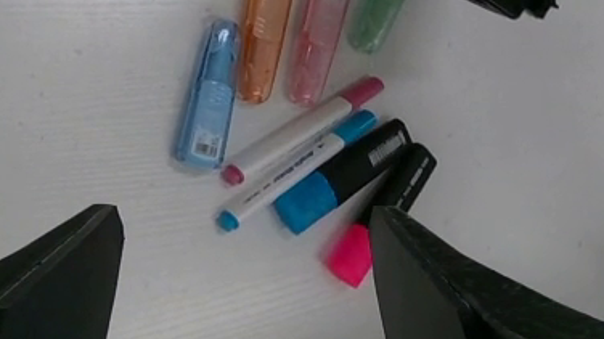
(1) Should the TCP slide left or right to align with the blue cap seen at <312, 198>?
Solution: Right.
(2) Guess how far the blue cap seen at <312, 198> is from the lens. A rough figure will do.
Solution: 0.38 metres.
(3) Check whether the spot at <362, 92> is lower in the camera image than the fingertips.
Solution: No.
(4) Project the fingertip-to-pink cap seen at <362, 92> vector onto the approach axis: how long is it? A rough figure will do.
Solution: 0.20 metres.
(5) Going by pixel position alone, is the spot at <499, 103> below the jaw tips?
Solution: No.
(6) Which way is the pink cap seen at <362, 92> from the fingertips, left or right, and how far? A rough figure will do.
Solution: Right 0.07 metres.
